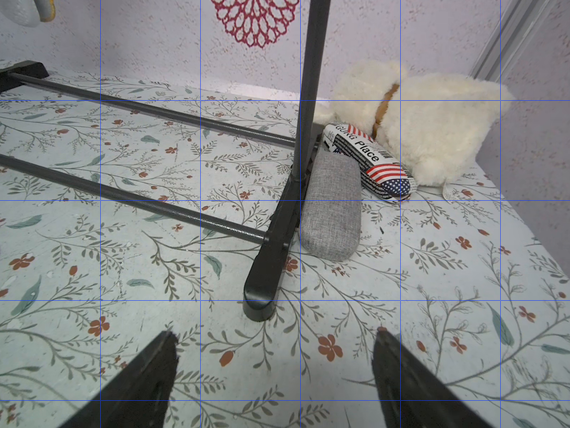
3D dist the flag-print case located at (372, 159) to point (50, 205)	38.6 centimetres
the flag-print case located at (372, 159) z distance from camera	32.1 centimetres
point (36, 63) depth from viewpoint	45.8 centimetres
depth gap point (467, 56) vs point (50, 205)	23.1 centimetres
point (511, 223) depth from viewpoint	32.3 centimetres
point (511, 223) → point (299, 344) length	32.1 centimetres
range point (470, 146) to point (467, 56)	31.8 centimetres
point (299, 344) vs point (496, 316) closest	point (299, 344)
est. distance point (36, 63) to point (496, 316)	82.7 centimetres
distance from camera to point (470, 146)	29.4 centimetres
